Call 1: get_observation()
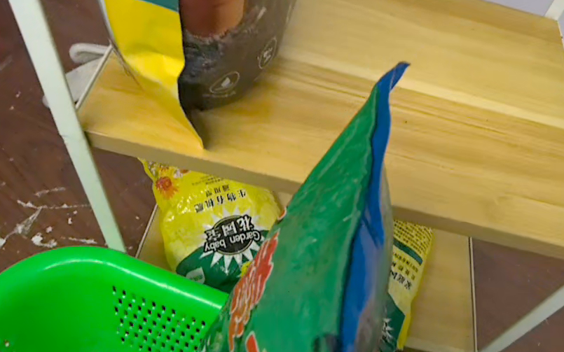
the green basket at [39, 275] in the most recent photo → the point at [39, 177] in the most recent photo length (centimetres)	17.3
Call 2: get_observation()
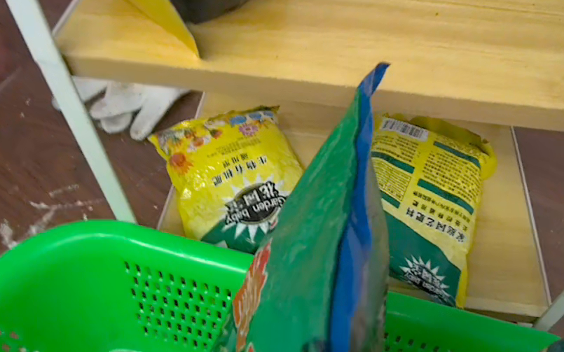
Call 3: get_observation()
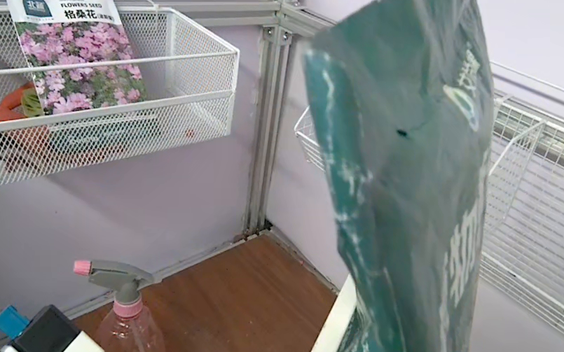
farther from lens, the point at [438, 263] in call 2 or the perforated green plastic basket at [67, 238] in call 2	point at [438, 263] in call 2
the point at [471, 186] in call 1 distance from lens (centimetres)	25.6
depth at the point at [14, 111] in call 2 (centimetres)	47.2
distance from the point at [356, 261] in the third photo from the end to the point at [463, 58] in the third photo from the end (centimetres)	26.5
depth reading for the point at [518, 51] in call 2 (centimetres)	21.8
